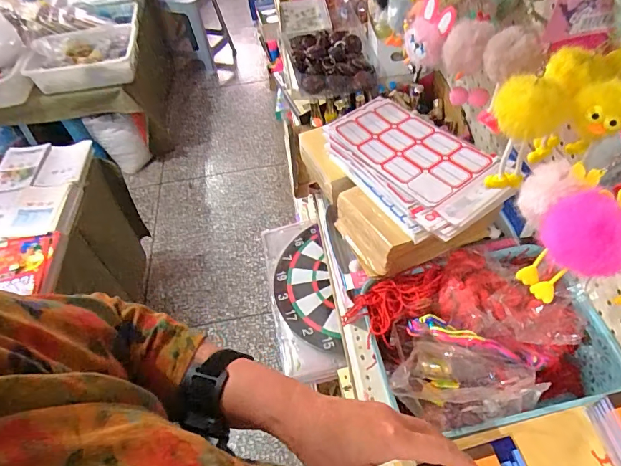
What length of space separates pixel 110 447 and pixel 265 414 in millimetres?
140

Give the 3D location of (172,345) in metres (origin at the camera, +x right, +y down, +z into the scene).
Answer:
(-0.122, 0.100, 0.367)

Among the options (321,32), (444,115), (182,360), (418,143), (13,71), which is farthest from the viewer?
(13,71)

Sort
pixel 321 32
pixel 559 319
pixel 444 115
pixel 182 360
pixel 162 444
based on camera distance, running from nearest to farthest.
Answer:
pixel 162 444 < pixel 182 360 < pixel 559 319 < pixel 444 115 < pixel 321 32

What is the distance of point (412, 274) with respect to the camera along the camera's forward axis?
0.542 meters

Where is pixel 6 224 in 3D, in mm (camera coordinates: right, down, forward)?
(-792, -21, 1094)

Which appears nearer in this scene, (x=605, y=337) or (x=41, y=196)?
(x=605, y=337)

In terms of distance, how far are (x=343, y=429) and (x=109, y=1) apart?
2.230 metres

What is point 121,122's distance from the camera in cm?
187.3

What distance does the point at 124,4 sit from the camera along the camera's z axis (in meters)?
1.923

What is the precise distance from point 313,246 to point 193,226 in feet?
3.255

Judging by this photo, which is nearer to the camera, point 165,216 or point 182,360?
point 182,360

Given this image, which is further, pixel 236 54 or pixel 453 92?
pixel 236 54

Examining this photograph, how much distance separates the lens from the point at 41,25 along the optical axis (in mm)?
1817

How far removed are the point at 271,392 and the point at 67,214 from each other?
39.04 inches

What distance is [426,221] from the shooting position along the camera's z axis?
1.568 ft

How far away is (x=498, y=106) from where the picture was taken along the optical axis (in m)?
0.343

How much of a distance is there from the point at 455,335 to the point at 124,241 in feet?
3.601

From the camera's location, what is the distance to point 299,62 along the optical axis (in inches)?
34.30

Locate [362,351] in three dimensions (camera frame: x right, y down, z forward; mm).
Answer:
(75, 171, 585)

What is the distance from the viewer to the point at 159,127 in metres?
2.115

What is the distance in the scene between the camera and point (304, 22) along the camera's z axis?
100.3 centimetres

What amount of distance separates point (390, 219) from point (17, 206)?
3.578 feet
